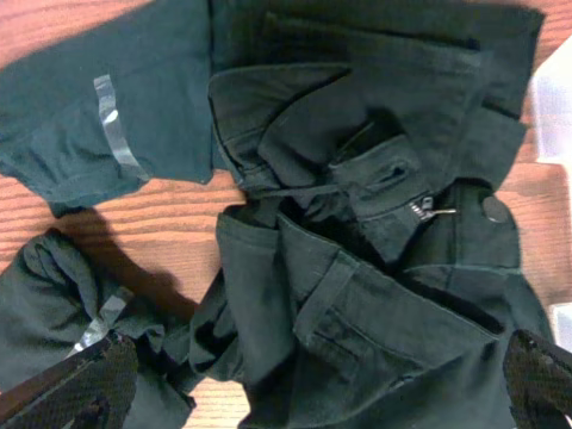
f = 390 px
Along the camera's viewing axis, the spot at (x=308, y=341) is 23.6 centimeters out.
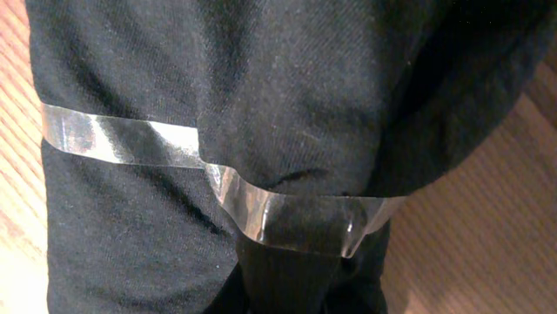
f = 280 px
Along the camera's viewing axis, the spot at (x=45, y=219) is 13.5 centimeters out.
